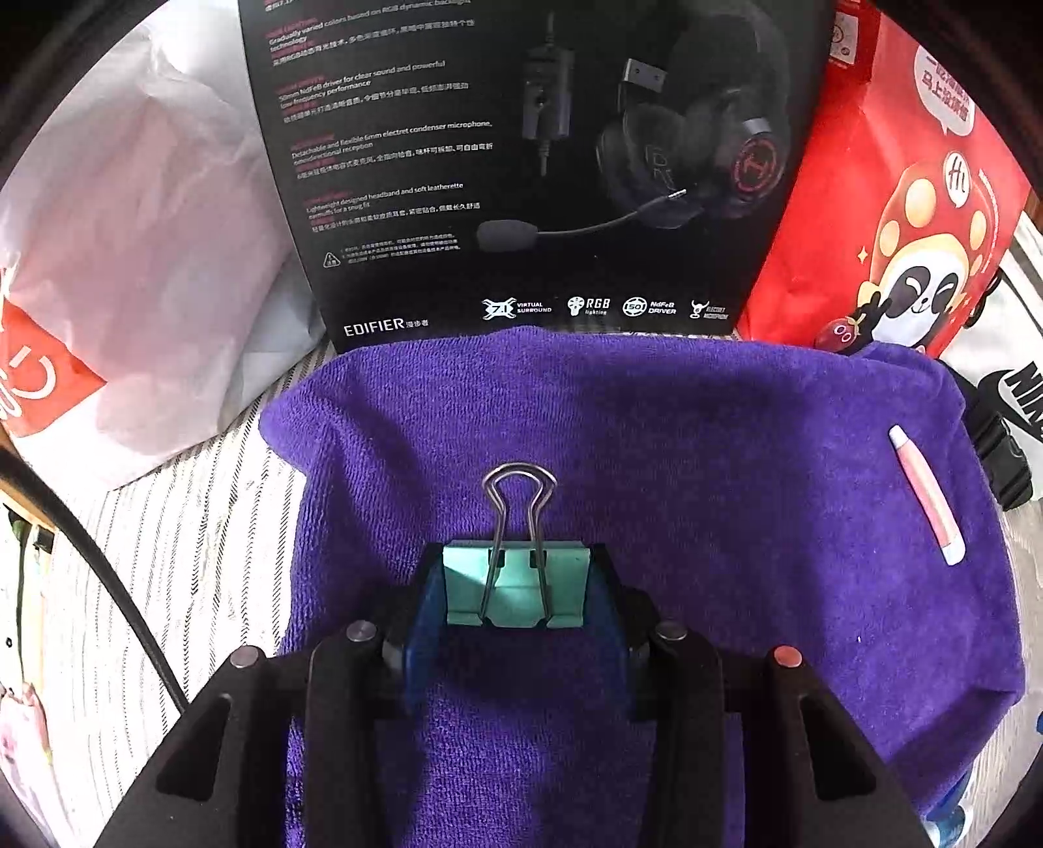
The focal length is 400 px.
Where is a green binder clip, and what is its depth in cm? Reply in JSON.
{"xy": [505, 584], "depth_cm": 10.9}
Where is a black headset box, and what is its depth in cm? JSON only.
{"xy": [480, 166], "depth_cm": 11.1}
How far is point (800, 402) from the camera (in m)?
0.14
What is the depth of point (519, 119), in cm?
9.7
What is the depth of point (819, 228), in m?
0.12
